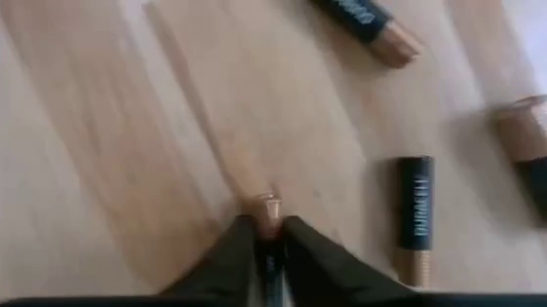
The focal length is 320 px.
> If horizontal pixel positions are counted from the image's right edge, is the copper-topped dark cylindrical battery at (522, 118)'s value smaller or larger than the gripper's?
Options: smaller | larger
smaller
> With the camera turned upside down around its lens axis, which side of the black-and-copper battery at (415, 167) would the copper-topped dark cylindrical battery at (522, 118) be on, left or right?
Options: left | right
left
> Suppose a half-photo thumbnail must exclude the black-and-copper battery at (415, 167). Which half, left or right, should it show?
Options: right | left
left
